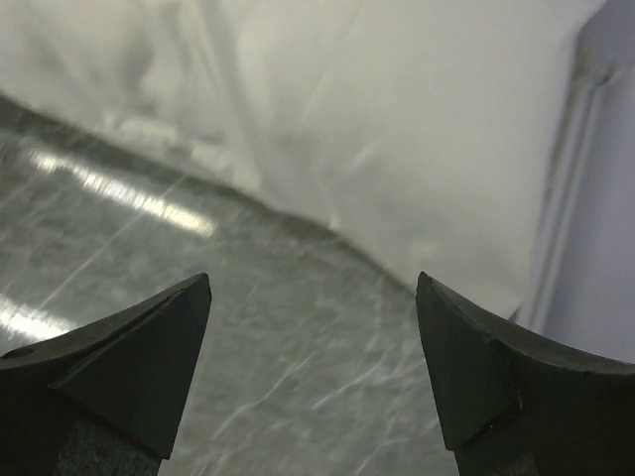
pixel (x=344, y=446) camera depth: 0.404 m.
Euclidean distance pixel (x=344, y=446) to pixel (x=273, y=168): 0.294 m.
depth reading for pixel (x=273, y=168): 0.336 m.
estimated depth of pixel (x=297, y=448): 0.397 m.
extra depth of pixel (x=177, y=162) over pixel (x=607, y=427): 0.324 m.
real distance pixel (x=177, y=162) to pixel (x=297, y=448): 0.312 m.
